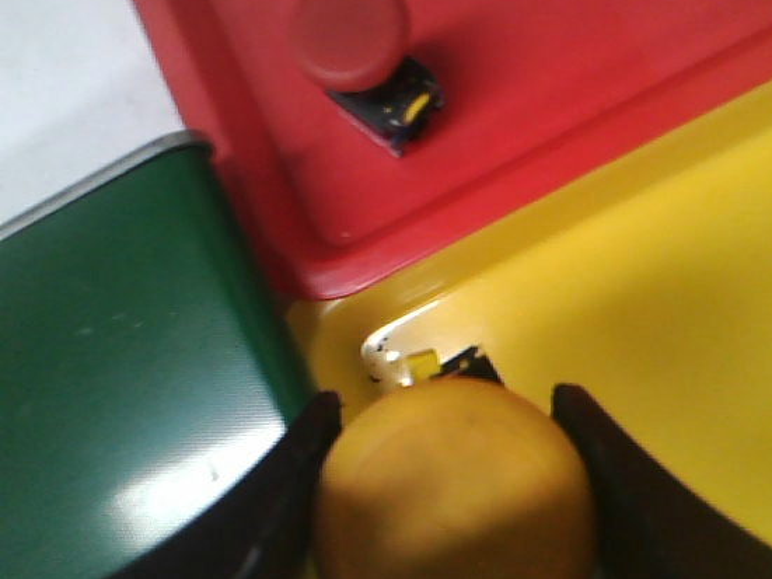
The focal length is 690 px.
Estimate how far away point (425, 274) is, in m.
0.251
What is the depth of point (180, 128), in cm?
29.3
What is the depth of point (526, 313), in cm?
26.6
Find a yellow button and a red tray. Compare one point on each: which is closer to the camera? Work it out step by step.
Yellow button: pixel (451, 488), depth ≈ 8.5 cm
Red tray: pixel (589, 31), depth ≈ 27.9 cm
Comparison: 8.5 < 27.9
Closer to the camera: yellow button
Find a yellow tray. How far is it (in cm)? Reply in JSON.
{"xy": [730, 283], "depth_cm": 26.1}
